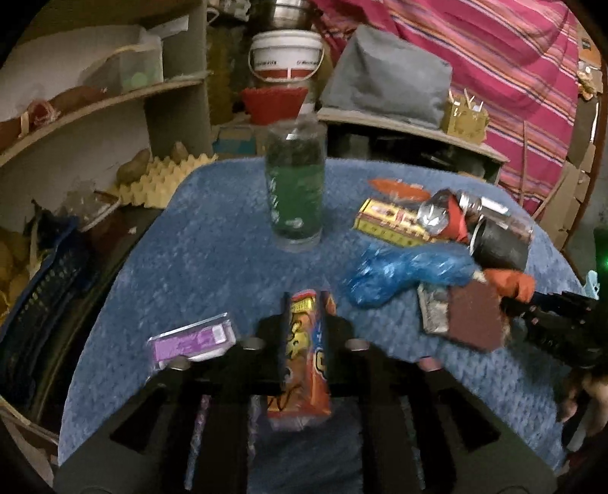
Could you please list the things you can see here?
I can see a table, colourful packets, a green container, a yellow box, a crumpled blue plastic bag, a black can-like object, an egg tray, a bucket, shelves, a striped cloth and dark gripper parts.

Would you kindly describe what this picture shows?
A dark gripper reaches over a blue-covered table holding packets and other small items, with cluttered shelves and a striped cloth behind it.

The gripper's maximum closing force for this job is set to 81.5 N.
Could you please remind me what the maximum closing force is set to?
It is 81.5 N.

the depth at the surface at (128, 303) (cm)? Digits only.
18.4

Estimate how far from the lens the orange snack wrapper at (306, 365) is. In cm, please. Digits only.
9.2

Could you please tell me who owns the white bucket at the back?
I'm afraid I can't tell who owns the bucket from a photo.

So how far away from us is the desk at (213, 258) in this picture (cm)? Digits only.
23.6

